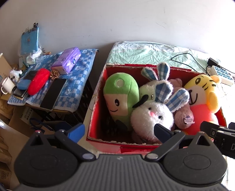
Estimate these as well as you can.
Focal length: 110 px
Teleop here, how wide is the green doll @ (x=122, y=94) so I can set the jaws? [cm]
6 centimeters
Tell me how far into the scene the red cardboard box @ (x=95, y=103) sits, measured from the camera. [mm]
204 millimeters
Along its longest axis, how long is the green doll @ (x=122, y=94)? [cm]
10 centimeters
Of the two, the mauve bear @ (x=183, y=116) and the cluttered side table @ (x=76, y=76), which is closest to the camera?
the mauve bear
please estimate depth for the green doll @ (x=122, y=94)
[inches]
8 inches
